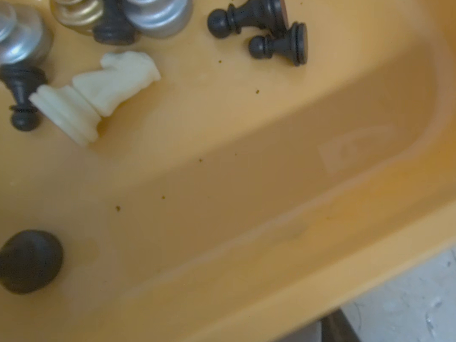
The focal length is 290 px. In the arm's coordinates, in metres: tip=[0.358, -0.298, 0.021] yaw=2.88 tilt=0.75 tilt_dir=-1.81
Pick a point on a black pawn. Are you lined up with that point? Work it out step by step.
Black pawn: pixel (24, 266)
Where the gripper would land, going straight down: (269, 307)
Gap right in the picture ≈ -0.084 m
Gap up in the picture ≈ 0.014 m
Picture right, in the arm's axes = (cos(yaw), sin(yaw)) = (cos(2.88), sin(2.88)) = (-0.966, 0.259)
Picture up, in the arm's axes = (-sin(yaw), cos(yaw)) = (-0.259, -0.966)
Move = gap right × picture right + gap up × picture up = -0.084 × (-0.966, 0.259) + 0.014 × (-0.259, -0.966) = (0.078, -0.035) m
Target = tip + move = (0.358, -0.298) + (0.078, -0.035) = (0.436, -0.333) m
Length of the move = √(0.078² + (-0.035)²) = 0.085 m
Lined up (within 0.02 m)? 0.085 ≥ 0.02, so no
